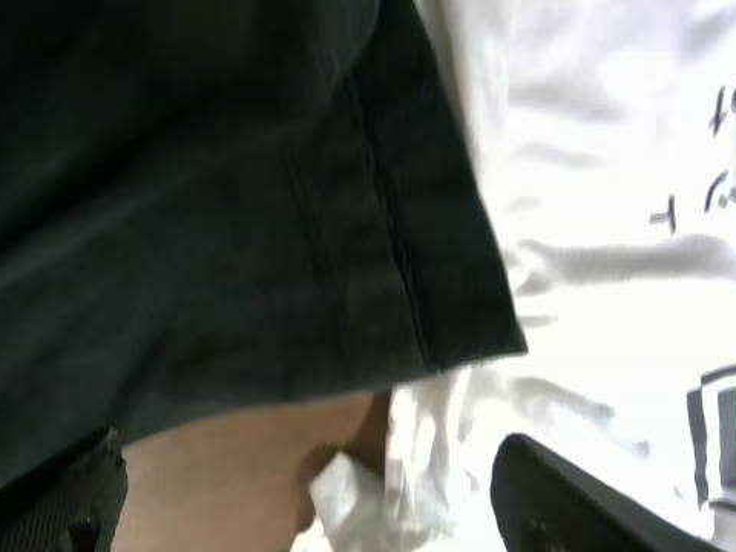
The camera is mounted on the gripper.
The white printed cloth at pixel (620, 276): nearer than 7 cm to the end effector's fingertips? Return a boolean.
False

